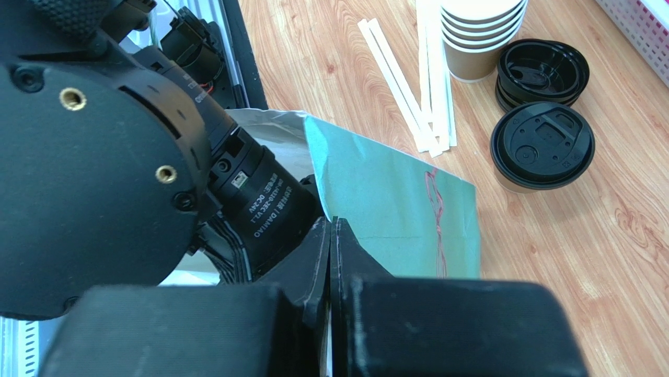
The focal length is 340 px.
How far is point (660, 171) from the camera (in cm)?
36.9
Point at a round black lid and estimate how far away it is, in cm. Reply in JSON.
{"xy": [542, 139], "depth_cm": 31.7}
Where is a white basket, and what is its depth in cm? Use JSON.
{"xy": [639, 17], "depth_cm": 35.9}
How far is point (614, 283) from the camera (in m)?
0.36
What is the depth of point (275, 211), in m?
0.16
